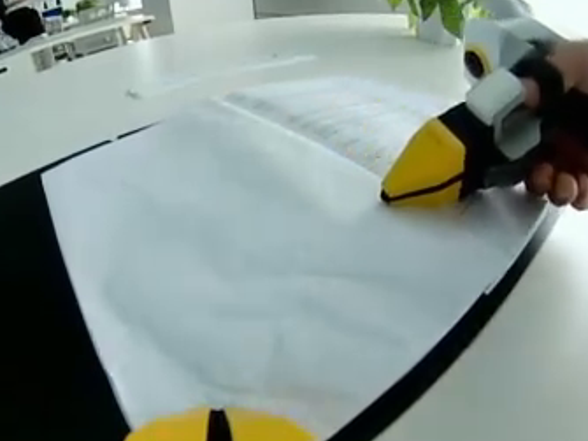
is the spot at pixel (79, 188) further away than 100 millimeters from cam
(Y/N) Y
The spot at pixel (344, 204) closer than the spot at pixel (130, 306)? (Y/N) N
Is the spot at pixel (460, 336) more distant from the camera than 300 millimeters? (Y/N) N
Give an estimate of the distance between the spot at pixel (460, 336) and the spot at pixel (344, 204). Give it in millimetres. The distance from the spot at pixel (460, 336) to the spot at pixel (344, 204) is 96 millimeters.
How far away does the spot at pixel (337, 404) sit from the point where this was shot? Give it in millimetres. The distance between the lens and the spot at pixel (337, 404) is 119 millimeters.
